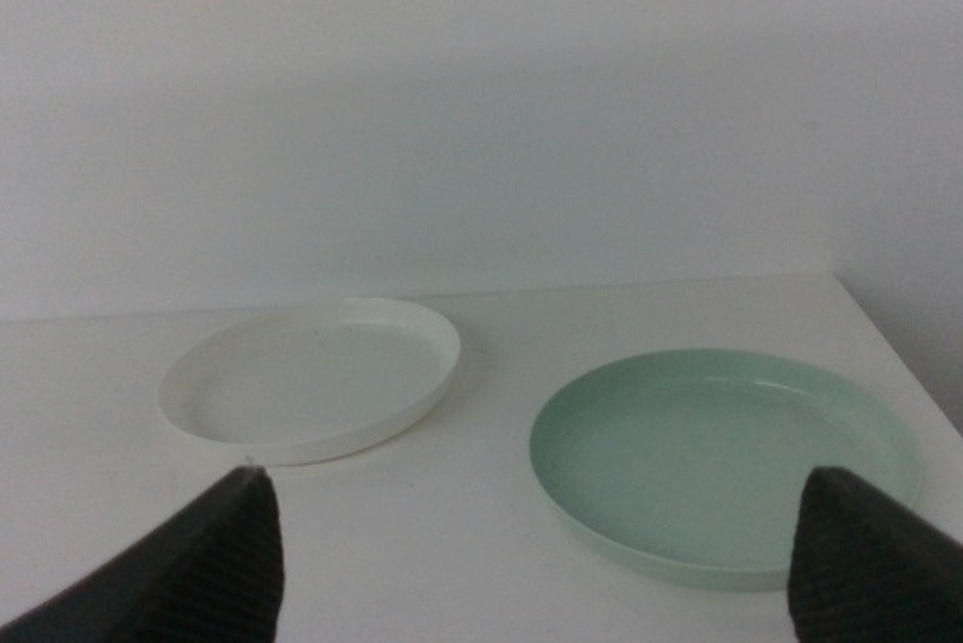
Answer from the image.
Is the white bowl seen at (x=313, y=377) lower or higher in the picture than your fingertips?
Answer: higher
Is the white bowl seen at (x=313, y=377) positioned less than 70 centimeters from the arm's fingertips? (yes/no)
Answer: yes
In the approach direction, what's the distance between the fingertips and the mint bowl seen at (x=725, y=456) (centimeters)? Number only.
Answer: 28.1
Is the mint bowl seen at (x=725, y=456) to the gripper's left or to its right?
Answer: right
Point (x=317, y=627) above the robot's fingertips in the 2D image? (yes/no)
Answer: no
